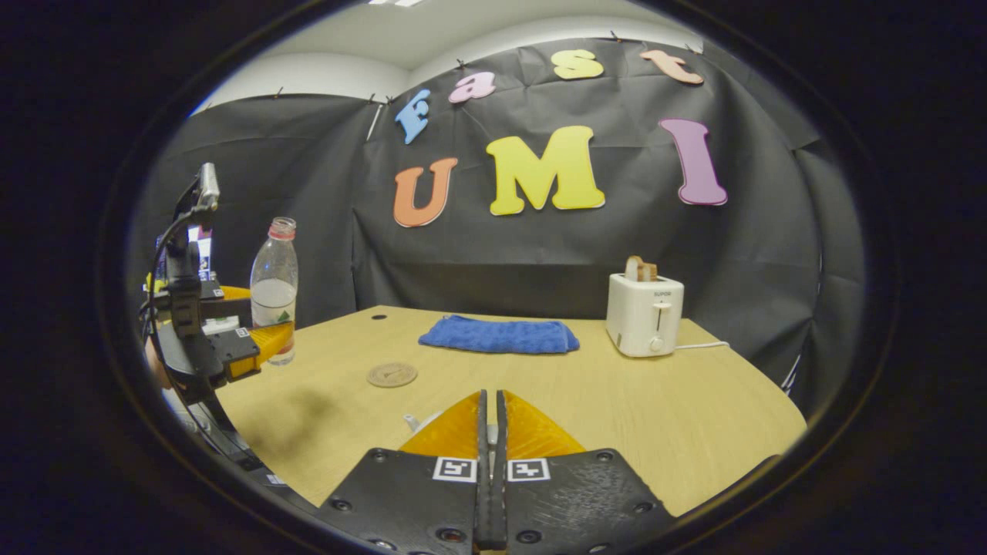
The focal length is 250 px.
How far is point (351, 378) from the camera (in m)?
0.39
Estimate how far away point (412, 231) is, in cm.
103.4
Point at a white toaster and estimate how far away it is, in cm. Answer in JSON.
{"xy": [643, 314], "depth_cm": 41.7}
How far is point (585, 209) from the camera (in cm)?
66.4
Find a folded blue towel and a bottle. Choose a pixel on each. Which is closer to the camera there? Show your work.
Folded blue towel: pixel (498, 336), depth ≈ 57.2 cm
Bottle: pixel (274, 293), depth ≈ 18.6 cm
Comparison: 18.6 < 57.2
Closer to the camera: bottle
